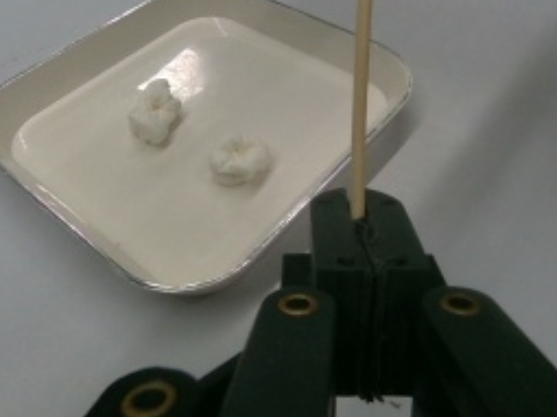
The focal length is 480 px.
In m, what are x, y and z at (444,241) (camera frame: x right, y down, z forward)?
(0.062, 0.012, 0.174)

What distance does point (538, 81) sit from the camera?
0.726 ft

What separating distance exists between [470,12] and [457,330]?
0.25 m

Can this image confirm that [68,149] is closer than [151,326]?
No

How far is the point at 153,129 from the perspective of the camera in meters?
0.20

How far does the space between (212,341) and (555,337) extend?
11.2 cm

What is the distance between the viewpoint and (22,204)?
20.0cm

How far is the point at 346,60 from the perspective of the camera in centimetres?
22.9

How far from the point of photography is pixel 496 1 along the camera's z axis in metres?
0.27

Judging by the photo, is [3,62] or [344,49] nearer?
[344,49]

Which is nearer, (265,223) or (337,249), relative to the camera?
(337,249)

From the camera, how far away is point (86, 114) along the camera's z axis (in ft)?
0.75

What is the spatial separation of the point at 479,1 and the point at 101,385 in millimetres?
271

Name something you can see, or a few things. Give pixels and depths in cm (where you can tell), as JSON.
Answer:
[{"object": "shallow white tray", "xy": [112, 256], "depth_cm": 16.0}, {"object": "thin wooden skewer", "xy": [361, 70]}]

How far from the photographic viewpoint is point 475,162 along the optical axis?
0.639ft

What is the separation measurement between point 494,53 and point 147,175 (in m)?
0.18

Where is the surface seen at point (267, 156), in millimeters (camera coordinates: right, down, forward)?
(-4, -21, 192)

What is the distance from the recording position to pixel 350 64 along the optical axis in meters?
0.23
